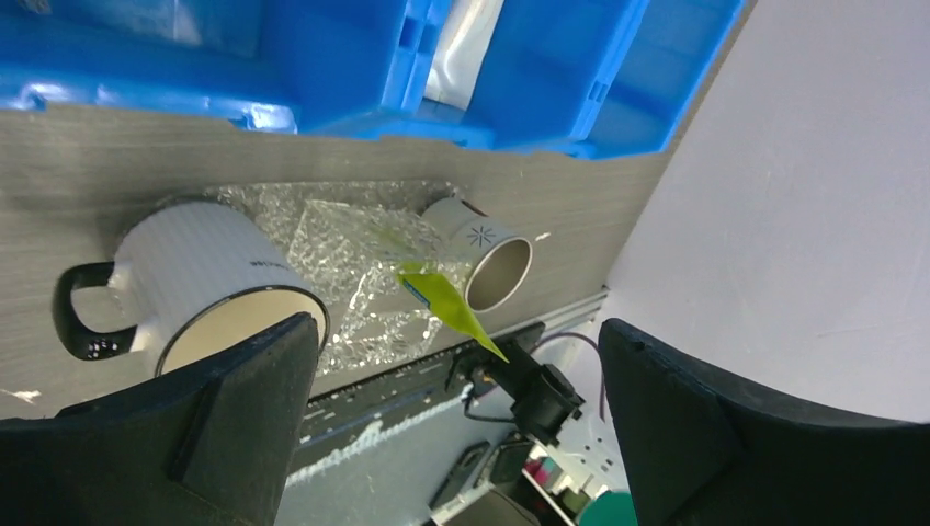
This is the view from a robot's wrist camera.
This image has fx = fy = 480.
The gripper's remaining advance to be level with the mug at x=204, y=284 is 5 cm.
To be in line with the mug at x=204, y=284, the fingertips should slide 12 cm left.
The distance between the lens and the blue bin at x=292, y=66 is 23 cm.
